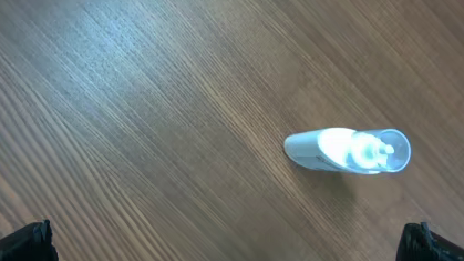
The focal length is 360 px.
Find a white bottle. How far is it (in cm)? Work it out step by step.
Location: (336, 148)
Edges: (347, 171), (348, 129)
Apparent span = sqrt((348 - 347)^2 + (171 - 129)^2) = 42 px
Actual span ≈ 3.3 cm
Distance from the camera = focal length * actual span / apparent span = 360 * 3.3 / 42 = 28.3 cm
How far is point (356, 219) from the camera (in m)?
0.38
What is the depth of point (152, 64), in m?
0.36
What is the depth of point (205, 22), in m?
0.38
